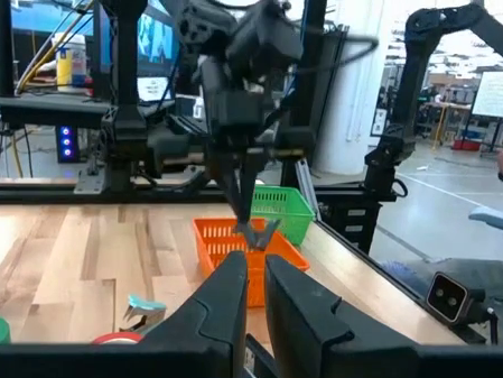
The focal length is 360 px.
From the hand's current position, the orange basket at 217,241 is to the left.
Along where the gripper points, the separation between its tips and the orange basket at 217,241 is 38 centimetres.
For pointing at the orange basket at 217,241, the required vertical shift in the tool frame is down.
